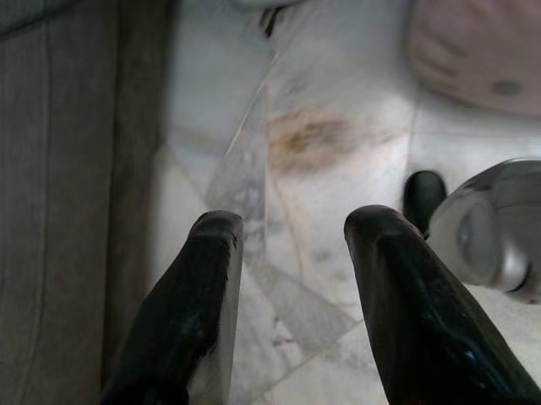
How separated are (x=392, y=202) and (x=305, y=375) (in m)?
0.396

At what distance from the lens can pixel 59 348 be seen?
0.476 meters

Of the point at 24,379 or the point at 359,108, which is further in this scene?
the point at 359,108

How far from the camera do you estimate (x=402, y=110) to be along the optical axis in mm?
596

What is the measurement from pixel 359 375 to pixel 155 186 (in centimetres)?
57.9

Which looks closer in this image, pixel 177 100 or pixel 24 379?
pixel 24 379

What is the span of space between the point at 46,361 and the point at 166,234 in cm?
33.9

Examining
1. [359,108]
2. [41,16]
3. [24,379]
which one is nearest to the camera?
[41,16]

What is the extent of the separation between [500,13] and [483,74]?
100mm

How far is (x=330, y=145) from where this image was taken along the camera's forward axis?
638 millimetres

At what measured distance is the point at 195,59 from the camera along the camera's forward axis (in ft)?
2.354

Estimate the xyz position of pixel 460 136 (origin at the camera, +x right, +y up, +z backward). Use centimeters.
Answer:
(31.7, 10.7, -57.3)

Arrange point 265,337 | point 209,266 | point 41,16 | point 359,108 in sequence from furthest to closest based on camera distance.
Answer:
1. point 265,337
2. point 359,108
3. point 41,16
4. point 209,266

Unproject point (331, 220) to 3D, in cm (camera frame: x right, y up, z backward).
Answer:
(11.4, -4.0, -65.2)

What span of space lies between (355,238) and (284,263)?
1.986ft

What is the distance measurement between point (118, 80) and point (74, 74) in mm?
78

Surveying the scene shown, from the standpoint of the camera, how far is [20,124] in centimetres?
38.2

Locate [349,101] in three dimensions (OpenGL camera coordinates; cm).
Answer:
(14.1, 17.9, -62.2)

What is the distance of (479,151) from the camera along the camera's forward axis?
1.859ft

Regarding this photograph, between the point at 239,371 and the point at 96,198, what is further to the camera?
the point at 239,371

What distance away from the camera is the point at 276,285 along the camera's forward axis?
69.8 centimetres

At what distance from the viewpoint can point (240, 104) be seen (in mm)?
686

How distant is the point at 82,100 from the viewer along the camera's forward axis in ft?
1.409
